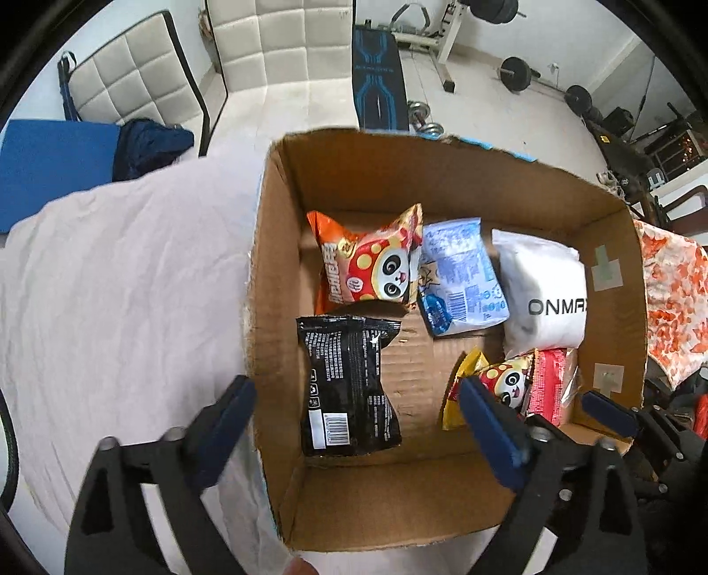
Determine the distance from the orange panda pack at <371, 261> to the pale blue pack at <460, 278>.
=> Best guess: 77 millimetres.
Estimate the distance that separates the red pack at <549, 385> and the white ONMAX pouch at <544, 291>.
=> About 98 millimetres, straight-line.
the depth at the spot at <173, 346>?
=> That's 224 millimetres.
What's the distance to the pale blue pack at <460, 278> from the camera position?
=> 208 millimetres, roughly.
For this image, determine the depth of the white ONMAX pouch at <544, 291>.
=> That's 188 millimetres.
Next, the distance between the open cardboard box at <283, 274> and the spot at <538, 267>.
=> Somewhere around 208 millimetres.
please estimate depth for the orange panda pack at <371, 261>
=> Roughly 185 millimetres.
Give the depth of the red pack at <549, 385> relative to the camera.
=> Somewhere near 209 millimetres.
